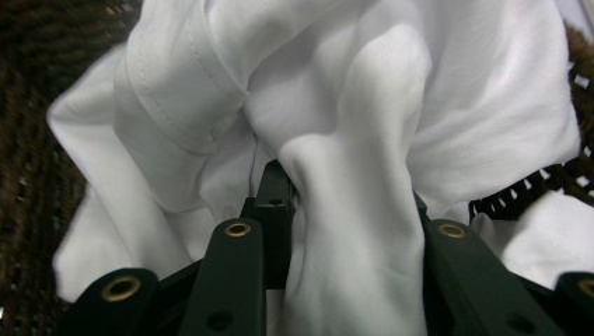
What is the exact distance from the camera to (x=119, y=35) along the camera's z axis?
23.3 cm

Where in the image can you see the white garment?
(364, 182)

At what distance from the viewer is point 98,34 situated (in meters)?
0.227
